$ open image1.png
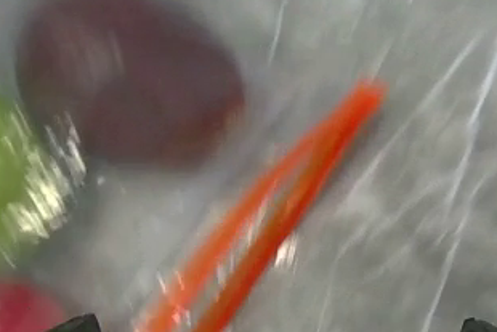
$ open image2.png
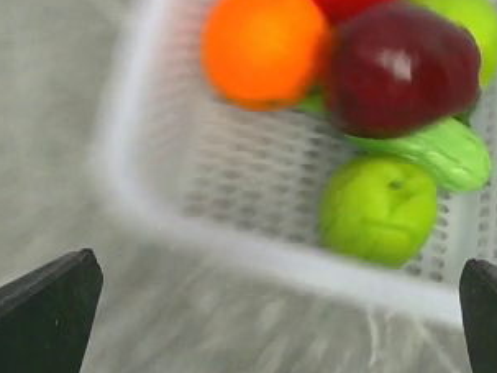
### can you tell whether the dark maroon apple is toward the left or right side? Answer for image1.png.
Left.

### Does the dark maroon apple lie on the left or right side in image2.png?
Right.

